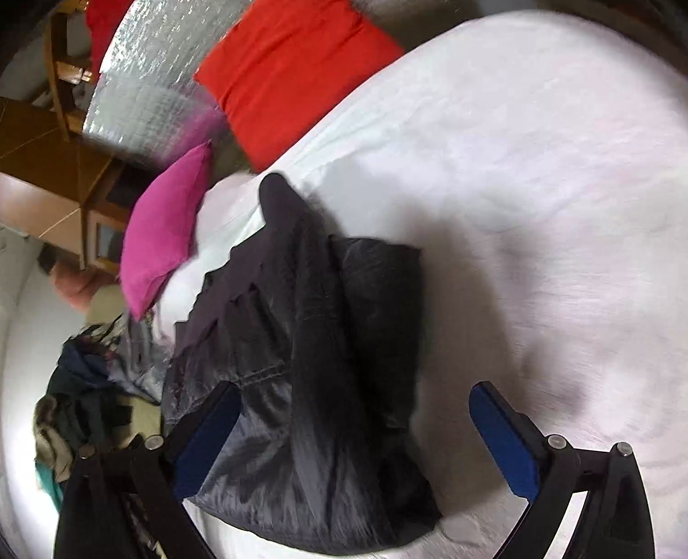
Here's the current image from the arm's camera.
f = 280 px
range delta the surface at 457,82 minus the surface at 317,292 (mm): 51
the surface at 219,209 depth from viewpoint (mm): 498
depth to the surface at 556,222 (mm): 119
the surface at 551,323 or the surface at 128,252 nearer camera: surface at 551,323
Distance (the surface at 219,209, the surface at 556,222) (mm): 533
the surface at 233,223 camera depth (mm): 463
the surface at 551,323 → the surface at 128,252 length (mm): 820
